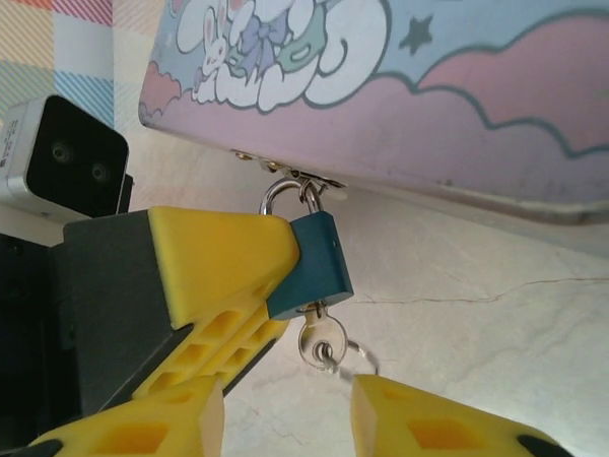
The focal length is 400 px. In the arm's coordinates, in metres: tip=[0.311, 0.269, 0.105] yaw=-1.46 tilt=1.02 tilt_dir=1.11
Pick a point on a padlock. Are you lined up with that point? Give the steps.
Padlock: at (319, 278)
Going straight down, the gripper lands at: (489, 340)
Error right in the picture ≈ -0.004 m
Error up in the picture ≈ 0.027 m
Picture right, in the arm's axes = (cos(yaw), sin(yaw)) = (cos(-1.46), sin(-1.46)) = (0.111, -0.994)
Picture up, in the arm's axes = (-sin(yaw), cos(yaw)) = (0.994, 0.111)
Move = error right × picture right + error up × picture up = -0.004 × (0.111, -0.994) + 0.027 × (0.994, 0.111) = (0.026, 0.007) m
New position = tip + move = (0.311, 0.269) + (0.026, 0.007) = (0.337, 0.276) m
Distance to move = √(0.026² + 0.007²) = 0.027 m
Lined up (within 0.02 m)? 0.027 ≥ 0.02, so no
